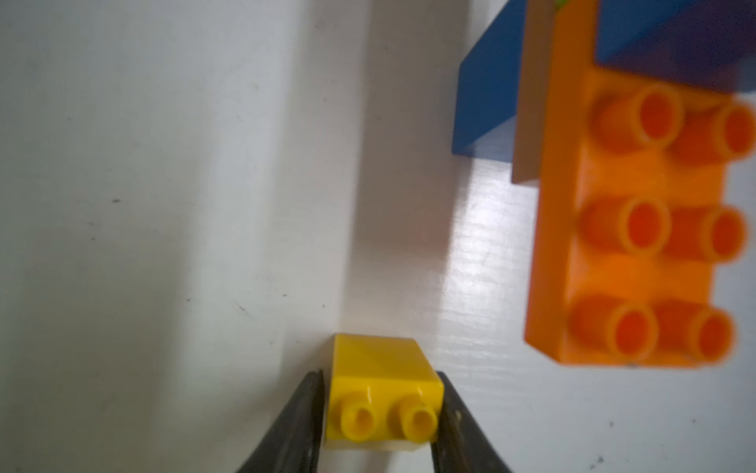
How far are you from the yellow brick at (x=387, y=386)? Measure from the fingertips. (in centimeters) Return JSON.
Answer:
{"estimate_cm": 2.5}
